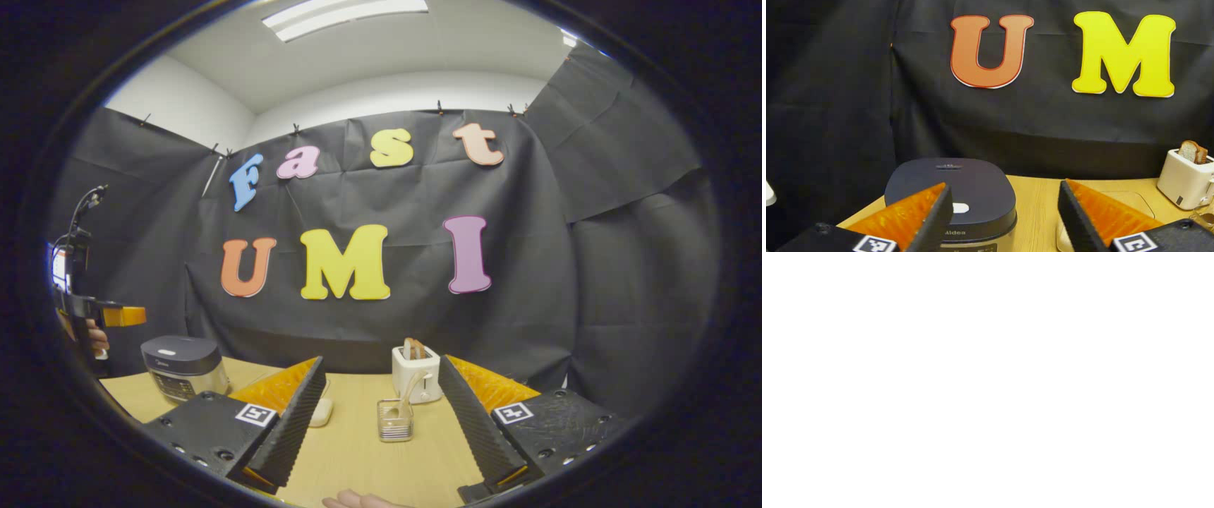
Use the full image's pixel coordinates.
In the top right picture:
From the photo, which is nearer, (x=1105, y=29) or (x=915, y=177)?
(x=915, y=177)

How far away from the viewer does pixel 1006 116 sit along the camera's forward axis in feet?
2.40

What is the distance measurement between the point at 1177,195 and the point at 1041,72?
22.98 inches

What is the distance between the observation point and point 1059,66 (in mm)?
647

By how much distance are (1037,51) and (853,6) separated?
72.1 centimetres

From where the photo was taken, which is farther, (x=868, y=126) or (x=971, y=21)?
(x=868, y=126)

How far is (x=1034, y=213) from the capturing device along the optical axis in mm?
547

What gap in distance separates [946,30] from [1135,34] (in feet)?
2.11

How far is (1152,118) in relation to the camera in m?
0.56

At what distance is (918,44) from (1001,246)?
786mm

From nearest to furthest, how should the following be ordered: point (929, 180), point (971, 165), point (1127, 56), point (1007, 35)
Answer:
point (929, 180)
point (971, 165)
point (1127, 56)
point (1007, 35)

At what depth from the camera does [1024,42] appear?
0.68 meters

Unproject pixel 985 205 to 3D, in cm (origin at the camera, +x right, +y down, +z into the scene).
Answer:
(-0.8, 12.9, 31.4)

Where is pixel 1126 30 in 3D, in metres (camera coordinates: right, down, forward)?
(0.386, -0.292, 0.523)

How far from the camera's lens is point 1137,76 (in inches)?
21.73

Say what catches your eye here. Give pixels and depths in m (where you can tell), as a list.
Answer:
- clear chopstick holder (1208, 218)
- small white dish (1064, 243): 0.380 m
- white toaster (1189, 178): 0.420 m
- small pale button (959, 207): 0.307 m

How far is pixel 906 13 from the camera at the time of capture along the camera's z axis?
0.79 metres

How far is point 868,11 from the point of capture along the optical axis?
2.348 feet
